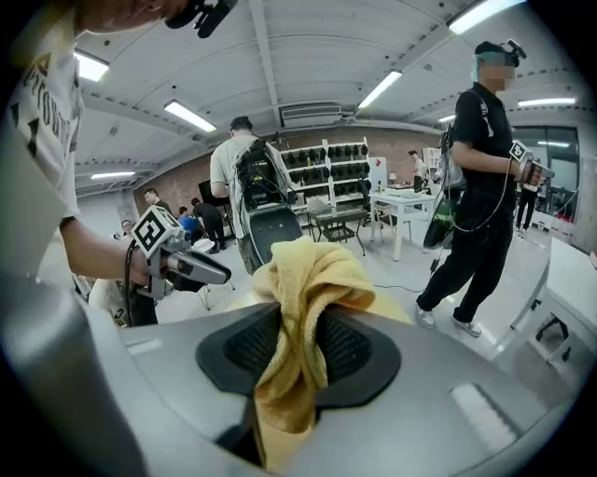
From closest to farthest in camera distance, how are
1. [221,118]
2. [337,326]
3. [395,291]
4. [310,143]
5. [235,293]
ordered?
1. [337,326]
2. [395,291]
3. [235,293]
4. [221,118]
5. [310,143]

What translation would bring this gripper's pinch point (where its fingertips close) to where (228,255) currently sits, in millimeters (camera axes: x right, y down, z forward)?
(-1561, 472, 2619)

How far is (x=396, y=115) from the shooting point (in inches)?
123.39

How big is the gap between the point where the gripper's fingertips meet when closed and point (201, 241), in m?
1.77

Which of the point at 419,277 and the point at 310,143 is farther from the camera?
the point at 310,143

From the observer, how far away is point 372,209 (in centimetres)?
216.9

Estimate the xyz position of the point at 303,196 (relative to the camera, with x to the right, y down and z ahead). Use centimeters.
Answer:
(2.3, -82.5, 326.9)

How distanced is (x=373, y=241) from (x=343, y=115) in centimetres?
323.7

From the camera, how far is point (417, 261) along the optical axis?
5.076ft

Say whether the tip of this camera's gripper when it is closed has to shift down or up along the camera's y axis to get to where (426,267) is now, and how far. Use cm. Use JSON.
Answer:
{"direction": "down", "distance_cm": 41.3}

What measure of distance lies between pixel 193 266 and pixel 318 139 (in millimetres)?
4146

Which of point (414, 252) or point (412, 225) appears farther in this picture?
point (412, 225)

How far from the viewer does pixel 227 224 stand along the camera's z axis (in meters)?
3.67

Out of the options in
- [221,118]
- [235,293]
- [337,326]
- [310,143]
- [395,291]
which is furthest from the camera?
[310,143]

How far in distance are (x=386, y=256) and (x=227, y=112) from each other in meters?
3.94

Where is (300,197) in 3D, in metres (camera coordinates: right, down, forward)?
(-0.044, -0.800, 3.259)

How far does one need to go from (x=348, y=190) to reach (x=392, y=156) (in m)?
2.27

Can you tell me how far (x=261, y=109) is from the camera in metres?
2.26

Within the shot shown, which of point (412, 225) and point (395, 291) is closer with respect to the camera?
point (395, 291)

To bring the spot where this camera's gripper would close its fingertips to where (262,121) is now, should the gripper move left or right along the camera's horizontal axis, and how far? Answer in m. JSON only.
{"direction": "left", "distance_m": 1.017}

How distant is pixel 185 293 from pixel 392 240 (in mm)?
3470

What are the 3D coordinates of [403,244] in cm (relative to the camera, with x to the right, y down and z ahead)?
(164.4, 22.6, 200.4)

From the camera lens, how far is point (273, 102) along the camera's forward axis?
6.765 feet

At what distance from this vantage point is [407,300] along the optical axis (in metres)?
1.08

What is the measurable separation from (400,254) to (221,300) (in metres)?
2.49

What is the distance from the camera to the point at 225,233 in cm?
369.6

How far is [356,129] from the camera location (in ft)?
11.22
